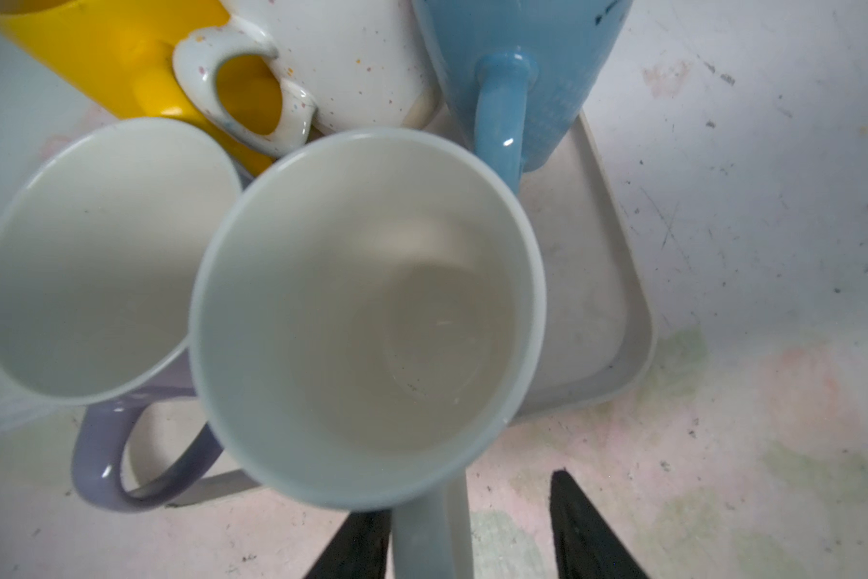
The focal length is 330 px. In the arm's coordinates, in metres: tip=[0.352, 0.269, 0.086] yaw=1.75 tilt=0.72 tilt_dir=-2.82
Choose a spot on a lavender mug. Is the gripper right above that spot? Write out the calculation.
Lavender mug: pixel (107, 226)
Spot straight below the gripper: (464, 489)
Gap right in the picture ≈ -0.128 m
Gap up in the picture ≈ 0.080 m
Picture right, in the arm's axes = (cos(yaw), sin(yaw)) = (cos(1.75), sin(1.75)) = (-0.178, 0.984)
Picture up, in the arm's axes = (-sin(yaw), cos(yaw)) = (-0.984, -0.178)
Move = gap right × picture right + gap up × picture up = -0.128 × (-0.178, 0.984) + 0.080 × (-0.984, -0.178) = (-0.056, -0.140) m
Goal = tip + move = (0.352, 0.269) + (-0.056, -0.140) = (0.296, 0.129) m
Distance to move = √((-0.056)² + (-0.140)²) = 0.151 m
Lined up (within 0.02 m)? 0.151 ≥ 0.02, so no
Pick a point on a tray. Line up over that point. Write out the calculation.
Tray: pixel (599, 342)
Spot straight below the gripper: (464, 489)
Gap right in the picture ≈ 0.061 m
Gap up in the picture ≈ 0.047 m
Picture right, in the arm's axes = (cos(yaw), sin(yaw)) = (cos(1.75), sin(1.75)) = (-0.178, 0.984)
Picture up, in the arm's axes = (-sin(yaw), cos(yaw)) = (-0.984, -0.178)
Move = gap right × picture right + gap up × picture up = 0.061 × (-0.178, 0.984) + 0.047 × (-0.984, -0.178) = (-0.057, 0.052) m
Goal = tip + move = (0.352, 0.269) + (-0.057, 0.052) = (0.295, 0.321) m
Distance to move = √((-0.057)² + 0.052²) = 0.077 m
Lined up already (within 0.02 m)? 0.077 ≥ 0.02, so no
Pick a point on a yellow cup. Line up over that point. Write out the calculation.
Yellow cup: pixel (104, 43)
Spot straight below the gripper: (464, 489)
Gap right in the picture ≈ -0.123 m
Gap up in the picture ≈ 0.137 m
Picture right, in the arm's axes = (cos(yaw), sin(yaw)) = (cos(1.75), sin(1.75)) = (-0.178, 0.984)
Picture up, in the arm's axes = (-sin(yaw), cos(yaw)) = (-0.984, -0.178)
Move = gap right × picture right + gap up × picture up = -0.123 × (-0.178, 0.984) + 0.137 × (-0.984, -0.178) = (-0.113, -0.145) m
Goal = tip + move = (0.352, 0.269) + (-0.113, -0.145) = (0.239, 0.124) m
Distance to move = √((-0.113)² + (-0.145)²) = 0.184 m
Lined up already (within 0.02 m)? 0.184 ≥ 0.02, so no
